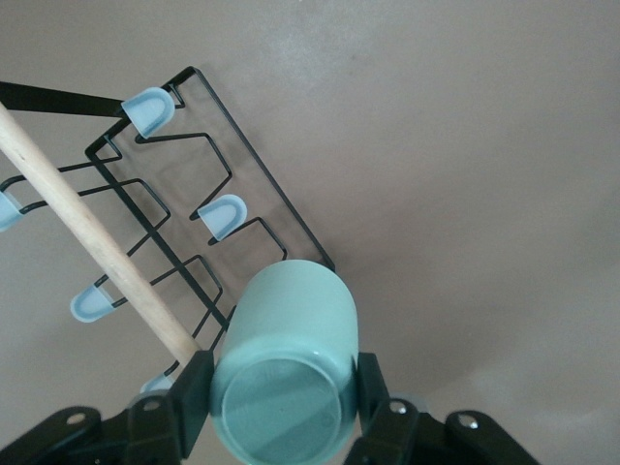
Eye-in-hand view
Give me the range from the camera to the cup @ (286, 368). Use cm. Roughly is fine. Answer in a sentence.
From the lens, the cup @ (286, 368) is about 13 cm away.
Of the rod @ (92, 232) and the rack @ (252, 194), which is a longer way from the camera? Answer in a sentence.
Between the rack @ (252, 194) and the rod @ (92, 232), the one that lies farther from the camera is the rack.
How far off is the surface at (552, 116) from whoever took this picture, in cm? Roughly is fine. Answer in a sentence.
The surface at (552, 116) is at a depth of 32 cm.
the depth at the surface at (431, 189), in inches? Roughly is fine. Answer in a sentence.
The surface at (431, 189) appears at a camera distance of 14 in.
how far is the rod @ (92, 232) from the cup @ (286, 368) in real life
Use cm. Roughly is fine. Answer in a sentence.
The cup @ (286, 368) and the rod @ (92, 232) are 11 cm apart.
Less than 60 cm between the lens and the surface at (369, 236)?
Yep
